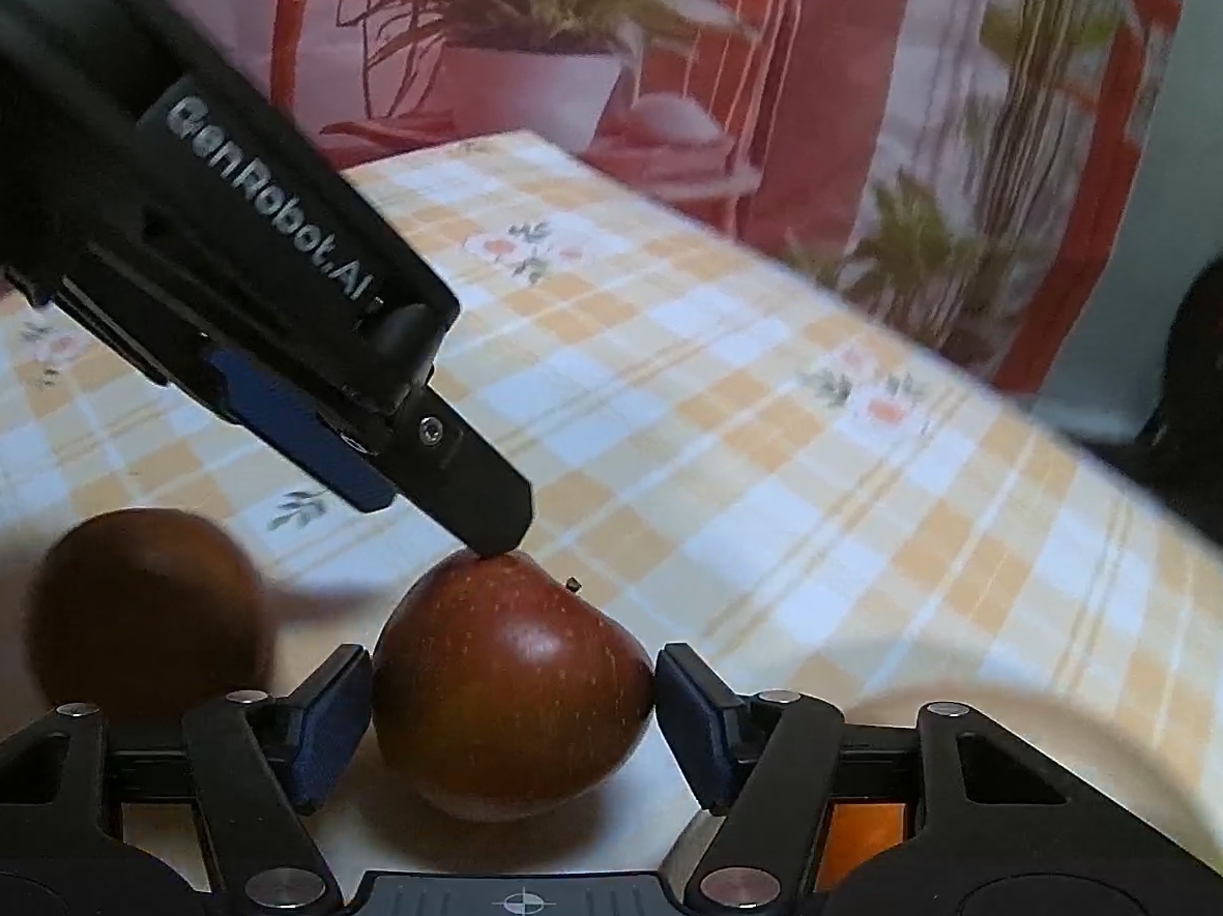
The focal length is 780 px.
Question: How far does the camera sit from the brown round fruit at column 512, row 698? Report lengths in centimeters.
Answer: 12.0 centimetres.

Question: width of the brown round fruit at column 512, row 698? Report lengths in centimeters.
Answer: 4.8 centimetres.

